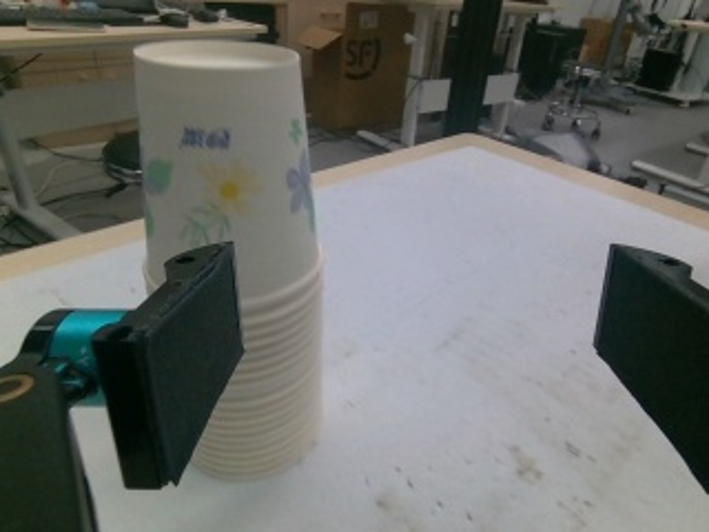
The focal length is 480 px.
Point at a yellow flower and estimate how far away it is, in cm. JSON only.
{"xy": [233, 182], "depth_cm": 15.4}
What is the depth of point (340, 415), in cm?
26.3
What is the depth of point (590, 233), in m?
0.48
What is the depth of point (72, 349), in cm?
7.7
